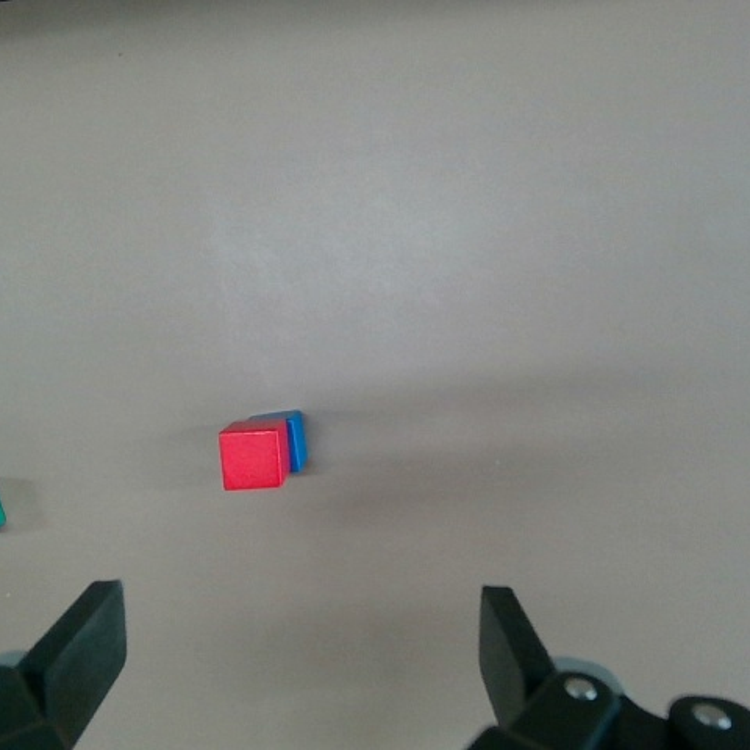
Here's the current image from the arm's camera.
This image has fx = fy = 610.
Figure out whether the red block lies left or right of the hand.
1. right
2. left
2.
How far forward of the tool tip is the red block, along the tool axis?
1. 105 centimeters
2. 33 centimeters
3. 18 centimeters
4. 59 centimeters
2.
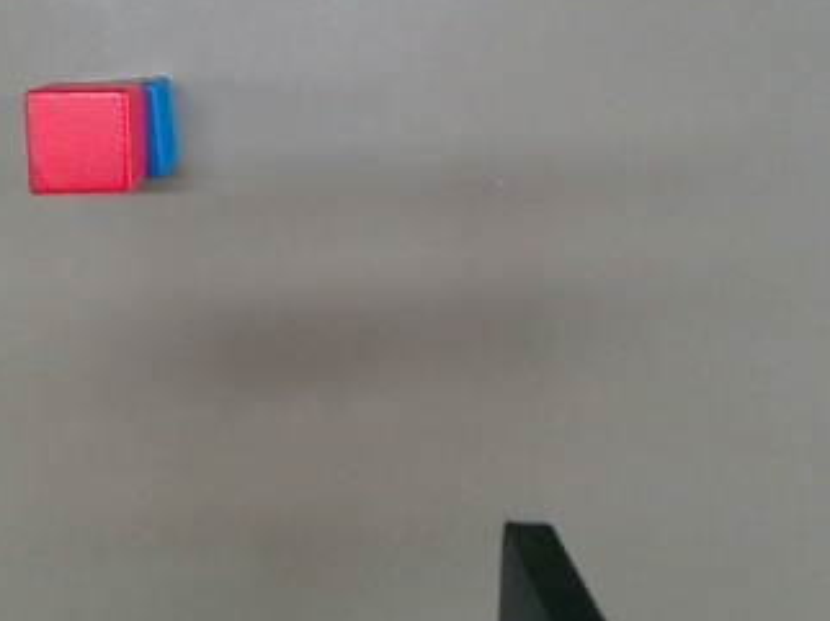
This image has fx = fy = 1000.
Figure out whether the red block lies left or right of the hand.
1. right
2. left
2.
How far forward of the tool tip is the red block, along the tool axis?
1. 63 centimeters
2. 15 centimeters
3. 126 centimeters
4. 31 centimeters
4.
